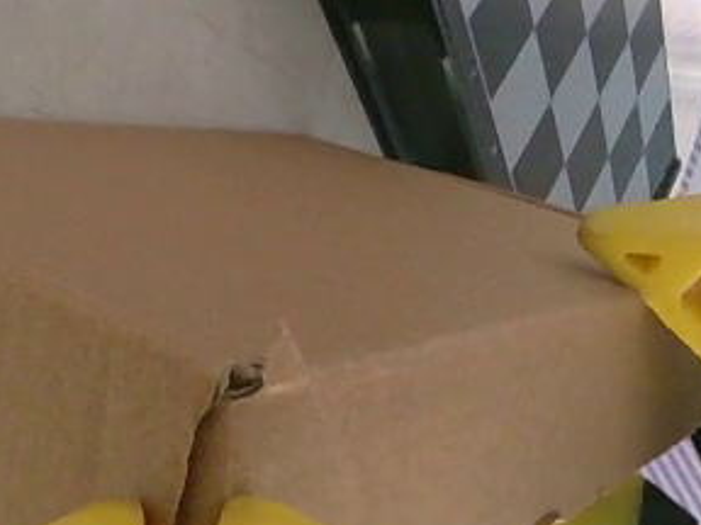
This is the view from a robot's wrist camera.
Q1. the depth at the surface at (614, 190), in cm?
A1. Approximately 50 cm

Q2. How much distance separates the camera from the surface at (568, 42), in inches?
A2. Approximately 16 in

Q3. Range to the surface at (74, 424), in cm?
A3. Approximately 10 cm

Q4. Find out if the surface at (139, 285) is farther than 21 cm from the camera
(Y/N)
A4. N

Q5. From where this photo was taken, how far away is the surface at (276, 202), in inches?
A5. Approximately 7 in

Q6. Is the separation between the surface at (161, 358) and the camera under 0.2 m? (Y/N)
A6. Y

